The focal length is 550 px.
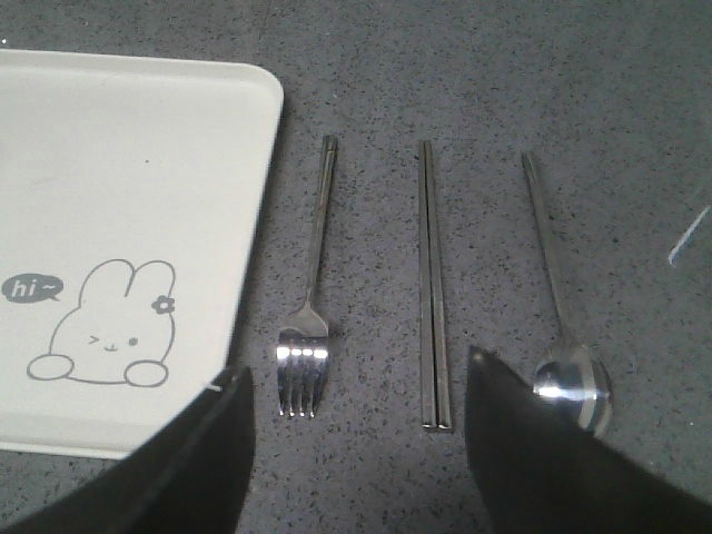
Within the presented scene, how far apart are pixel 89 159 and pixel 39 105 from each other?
69mm

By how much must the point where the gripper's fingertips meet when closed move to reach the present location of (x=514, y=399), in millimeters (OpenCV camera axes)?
(24, -7, -23)

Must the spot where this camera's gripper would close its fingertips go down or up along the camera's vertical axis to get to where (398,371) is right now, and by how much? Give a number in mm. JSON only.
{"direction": "down", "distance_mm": 25}

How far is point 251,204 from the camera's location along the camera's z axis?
327 millimetres

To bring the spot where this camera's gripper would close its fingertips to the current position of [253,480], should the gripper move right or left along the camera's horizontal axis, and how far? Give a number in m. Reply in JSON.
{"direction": "left", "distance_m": 0.046}

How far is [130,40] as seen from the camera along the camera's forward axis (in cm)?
42.1

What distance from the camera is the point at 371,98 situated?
1.264 ft

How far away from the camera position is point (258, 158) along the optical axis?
1.144 feet

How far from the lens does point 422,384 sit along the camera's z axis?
26.5cm

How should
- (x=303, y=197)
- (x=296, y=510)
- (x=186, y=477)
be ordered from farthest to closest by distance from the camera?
(x=303, y=197) > (x=296, y=510) > (x=186, y=477)

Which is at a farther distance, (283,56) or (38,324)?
(283,56)

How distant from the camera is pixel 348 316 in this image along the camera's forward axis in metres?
0.286

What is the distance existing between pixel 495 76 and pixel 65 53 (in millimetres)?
307

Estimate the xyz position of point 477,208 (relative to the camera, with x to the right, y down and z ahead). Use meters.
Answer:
(0.075, -0.027, 0.328)

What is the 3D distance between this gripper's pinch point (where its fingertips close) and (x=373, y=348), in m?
0.160

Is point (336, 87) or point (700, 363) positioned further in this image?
point (336, 87)

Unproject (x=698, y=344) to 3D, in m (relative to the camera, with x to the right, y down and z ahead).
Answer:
(0.174, 0.045, 0.279)

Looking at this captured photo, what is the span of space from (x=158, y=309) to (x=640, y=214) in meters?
0.279

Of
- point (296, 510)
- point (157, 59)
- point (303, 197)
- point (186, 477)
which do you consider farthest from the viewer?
point (157, 59)

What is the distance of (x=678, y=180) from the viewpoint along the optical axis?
34.3 cm

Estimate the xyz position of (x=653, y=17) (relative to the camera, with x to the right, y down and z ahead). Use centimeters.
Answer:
(24.1, -19.0, 44.3)

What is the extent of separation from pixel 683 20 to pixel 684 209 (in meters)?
0.207

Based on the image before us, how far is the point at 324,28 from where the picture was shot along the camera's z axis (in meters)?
0.432

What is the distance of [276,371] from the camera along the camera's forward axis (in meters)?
0.269

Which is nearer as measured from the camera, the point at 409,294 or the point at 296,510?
the point at 296,510

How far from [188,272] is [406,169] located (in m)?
0.147

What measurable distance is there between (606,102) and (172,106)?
11.78 inches
